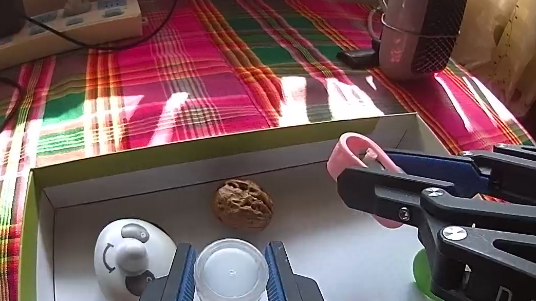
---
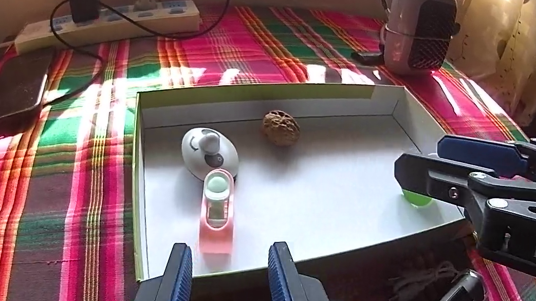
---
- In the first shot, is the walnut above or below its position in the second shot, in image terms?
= below
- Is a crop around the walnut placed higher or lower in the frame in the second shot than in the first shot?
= higher
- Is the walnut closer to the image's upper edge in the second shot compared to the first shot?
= yes
